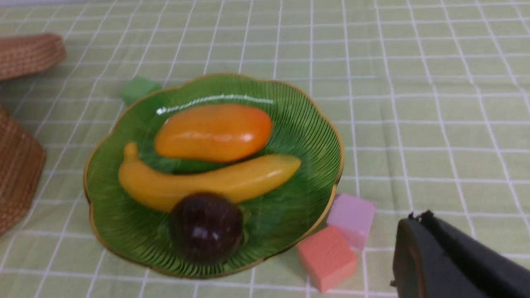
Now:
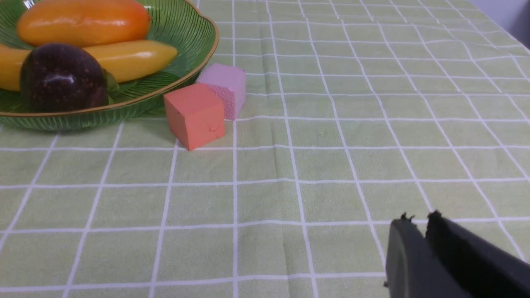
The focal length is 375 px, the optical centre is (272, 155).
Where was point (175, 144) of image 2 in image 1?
[307, 282]
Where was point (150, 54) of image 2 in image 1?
[276, 172]
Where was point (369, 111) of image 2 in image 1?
[514, 240]
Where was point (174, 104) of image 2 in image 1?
[309, 261]
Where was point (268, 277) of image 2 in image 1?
out of view
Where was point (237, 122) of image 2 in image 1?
[366, 252]
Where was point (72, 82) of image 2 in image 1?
[216, 238]
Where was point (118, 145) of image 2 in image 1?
[255, 282]
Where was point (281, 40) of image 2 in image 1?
[406, 124]
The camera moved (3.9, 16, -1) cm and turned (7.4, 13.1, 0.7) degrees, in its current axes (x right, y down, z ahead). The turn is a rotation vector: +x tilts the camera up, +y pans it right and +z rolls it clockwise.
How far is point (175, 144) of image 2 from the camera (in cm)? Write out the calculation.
Same point in image 1: (307, 282)
Lens distortion: small
With the camera's turn undone = (307, 282) rotated by (-7.4, -13.1, -0.7) degrees = (222, 340)
Disparity in y = 340 − 144 = 196 px
Pixels from centre = 340 − 155 = 185 px
Depth = (focal length × move down − pixels from centre × move ahead) / disparity = (375 × 16 − 185 × (-1)) / 196 = (6000 − (-185)) / 196 = 6185 / 196 = 31.6 cm
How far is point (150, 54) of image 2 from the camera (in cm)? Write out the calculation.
Same point in image 1: (276, 172)
Lens distortion: small
With the camera's turn undone = (276, 172) rotated by (-7.4, -13.1, -0.7) degrees = (189, 223)
Disparity in y = 223 − 54 = 169 px
Pixels from centre = 223 − 155 = 68 px
Depth = (focal length × move down − pixels from centre × move ahead) / disparity = (375 × 16 − 68 × (-1)) / 169 = (6000 − (-68)) / 169 = 6068 / 169 = 35.9 cm
